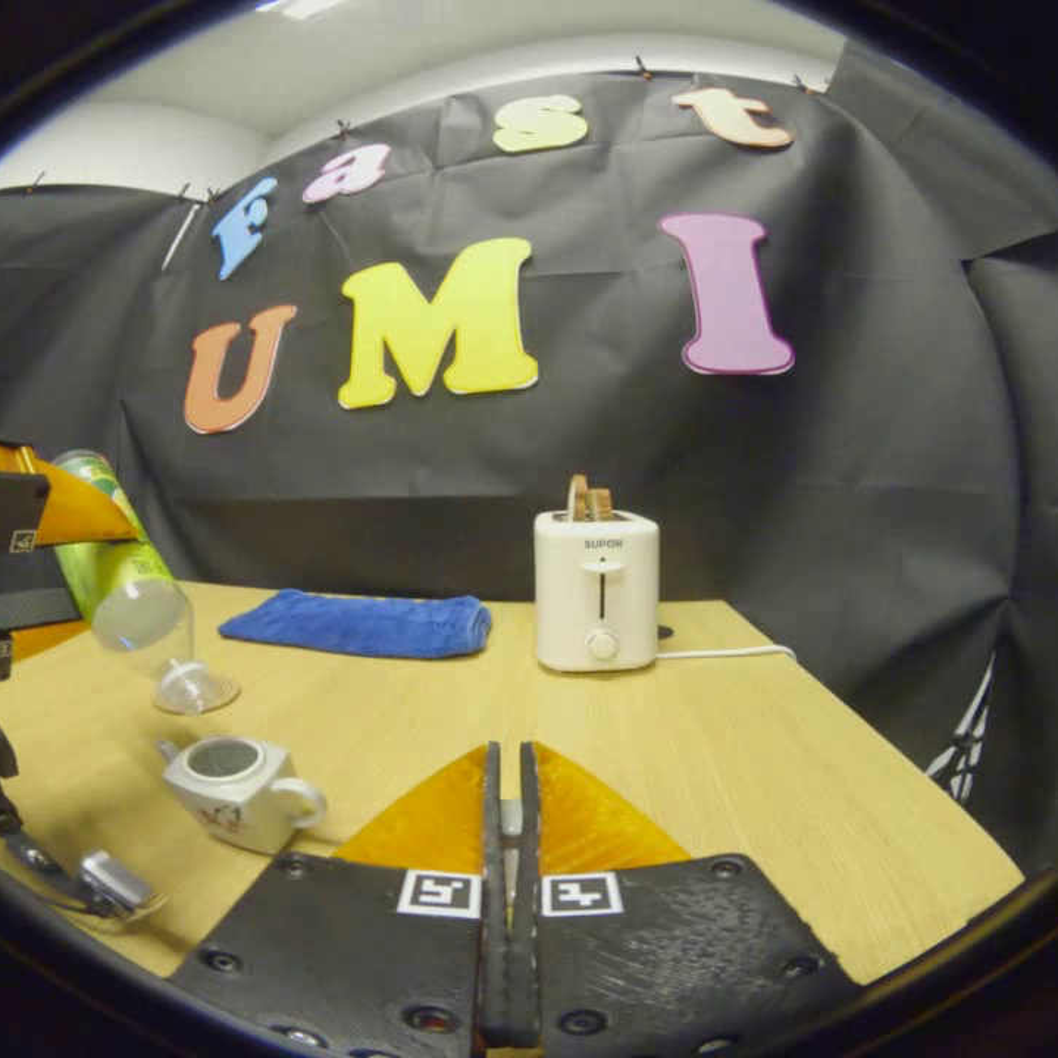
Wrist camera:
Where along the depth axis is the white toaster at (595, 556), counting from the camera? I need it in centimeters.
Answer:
About 43.2 cm.
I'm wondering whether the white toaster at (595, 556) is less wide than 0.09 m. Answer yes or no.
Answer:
No.
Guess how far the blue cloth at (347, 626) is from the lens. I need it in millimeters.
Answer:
About 552 mm.
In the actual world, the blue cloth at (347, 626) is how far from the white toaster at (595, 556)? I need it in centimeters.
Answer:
About 32.9 cm.
